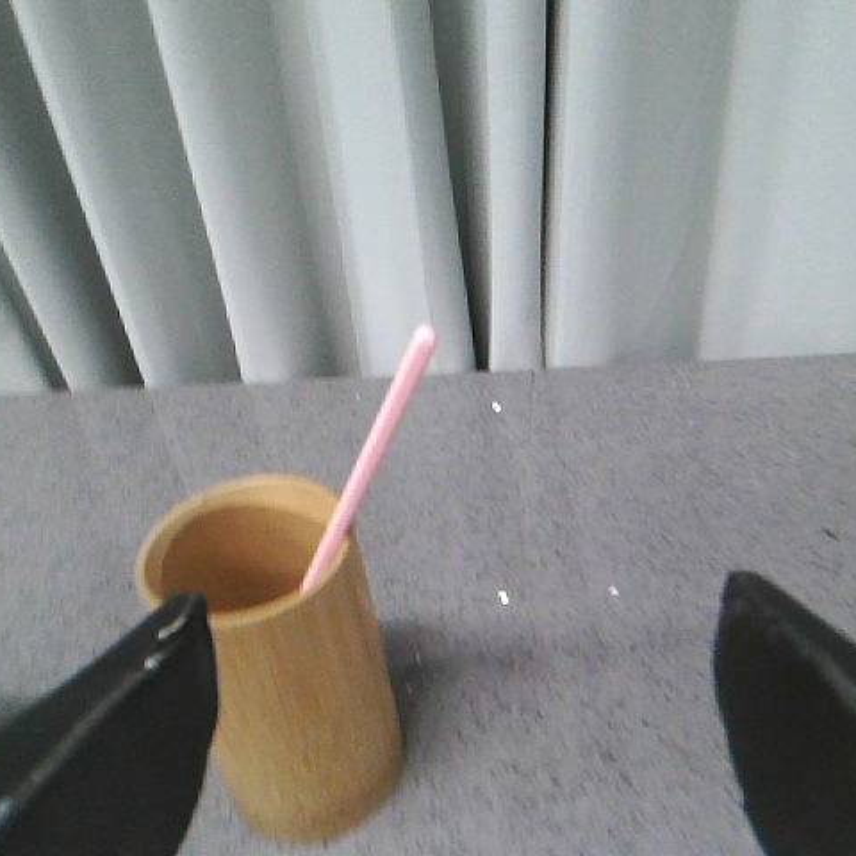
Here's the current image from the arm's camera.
lateral gap from the jaws to the pale pink chopstick - left by 1.6 centimetres
horizontal and vertical end effector correction for the yellow-brown bamboo holder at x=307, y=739 - left by 6.1 centimetres, then down by 16.1 centimetres
the pale pink chopstick depth along approach from the jaw tips - 16.4 centimetres
the yellow-brown bamboo holder depth along approach from the jaw tips - 16.8 centimetres
